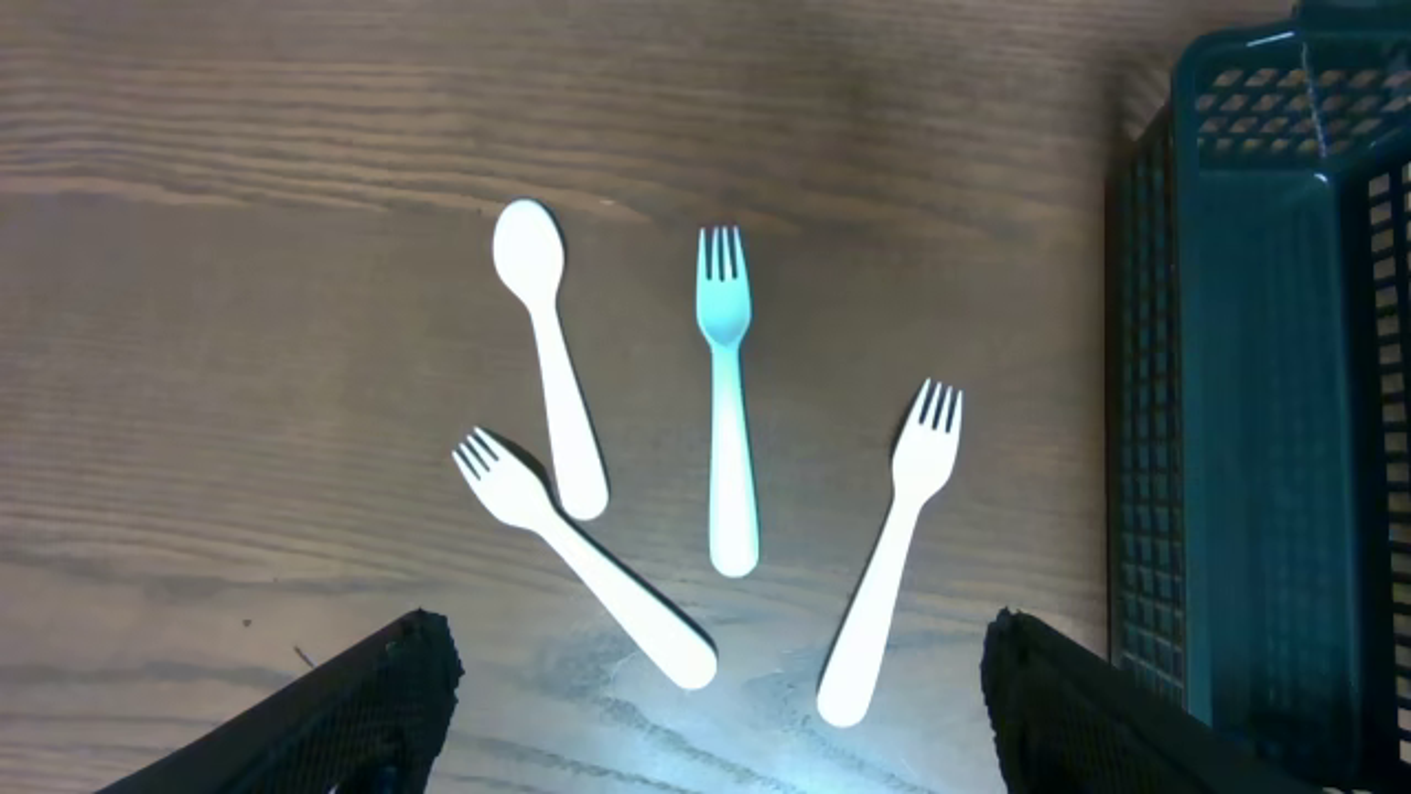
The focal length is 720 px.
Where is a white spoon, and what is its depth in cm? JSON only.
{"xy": [547, 380], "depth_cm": 34.5}
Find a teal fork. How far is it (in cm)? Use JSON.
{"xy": [724, 398], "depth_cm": 33.7}
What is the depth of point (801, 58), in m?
0.356
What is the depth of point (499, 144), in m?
0.362
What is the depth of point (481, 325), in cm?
35.1
